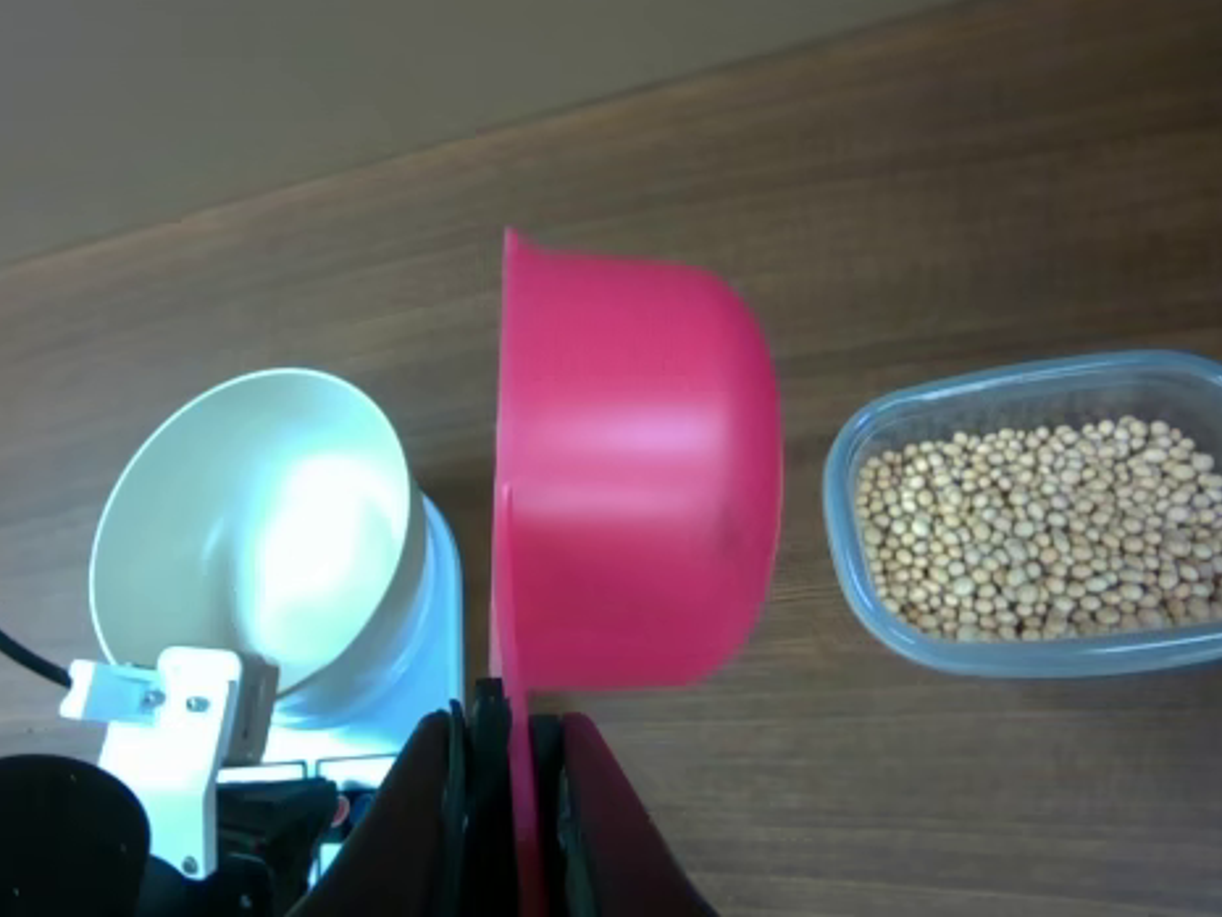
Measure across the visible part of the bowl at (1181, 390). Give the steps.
True size: about 12.2 cm
Opposite edges: (1061, 361), (1100, 674)
Size in the image = sqrt((1100 - 1061)^2 + (674 - 361)^2) = 315 px
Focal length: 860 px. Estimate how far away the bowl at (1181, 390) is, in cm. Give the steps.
Distance from the camera = focal length * true size / size in the image = 860 * 12.2 / 315 = 33.3 cm
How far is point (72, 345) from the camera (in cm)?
63.6
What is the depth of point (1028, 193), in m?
0.455
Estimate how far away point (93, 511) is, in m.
0.561
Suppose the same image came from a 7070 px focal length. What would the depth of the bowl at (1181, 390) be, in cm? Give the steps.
Distance from the camera = focal length * true size / size in the image = 7070 * 12.2 / 315 = 273.8 cm
